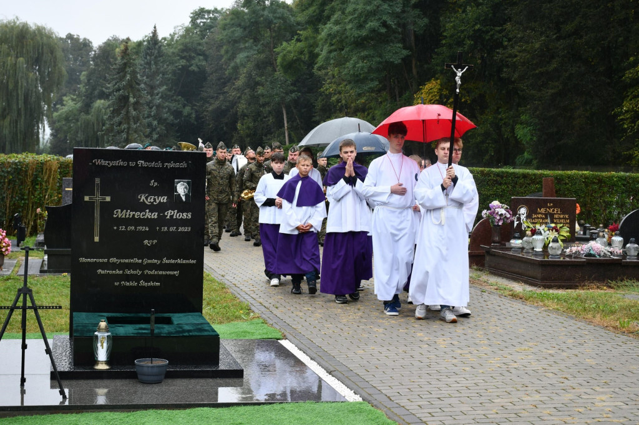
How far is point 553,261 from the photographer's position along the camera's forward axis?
12594mm

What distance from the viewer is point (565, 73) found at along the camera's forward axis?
110 feet

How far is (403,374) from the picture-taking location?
7066 millimetres

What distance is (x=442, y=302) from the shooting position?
955 cm

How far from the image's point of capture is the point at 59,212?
44.9ft

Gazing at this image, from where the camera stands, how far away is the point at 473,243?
590 inches

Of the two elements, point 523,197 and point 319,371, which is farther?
point 523,197

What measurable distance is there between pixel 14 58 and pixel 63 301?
41.9m

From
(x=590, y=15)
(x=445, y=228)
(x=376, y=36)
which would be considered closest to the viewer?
(x=445, y=228)

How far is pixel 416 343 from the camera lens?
8.41 m

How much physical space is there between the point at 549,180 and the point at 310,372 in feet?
33.8

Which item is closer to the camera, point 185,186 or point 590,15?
point 185,186

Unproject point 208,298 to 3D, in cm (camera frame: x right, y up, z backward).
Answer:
(-155, -121, -1107)

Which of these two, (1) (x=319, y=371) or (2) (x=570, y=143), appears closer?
(1) (x=319, y=371)

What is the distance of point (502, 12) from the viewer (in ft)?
133

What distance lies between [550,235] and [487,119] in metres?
28.7

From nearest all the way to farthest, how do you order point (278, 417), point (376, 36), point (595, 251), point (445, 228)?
1. point (278, 417)
2. point (445, 228)
3. point (595, 251)
4. point (376, 36)

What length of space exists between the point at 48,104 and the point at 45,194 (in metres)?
32.1

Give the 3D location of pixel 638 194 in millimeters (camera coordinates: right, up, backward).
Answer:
(8052, 465, -20047)

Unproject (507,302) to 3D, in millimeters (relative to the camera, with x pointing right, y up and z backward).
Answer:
(2650, -1275, -11211)

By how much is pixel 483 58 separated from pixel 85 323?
123 ft

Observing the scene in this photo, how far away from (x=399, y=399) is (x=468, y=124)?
518 centimetres

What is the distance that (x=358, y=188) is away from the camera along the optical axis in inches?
423
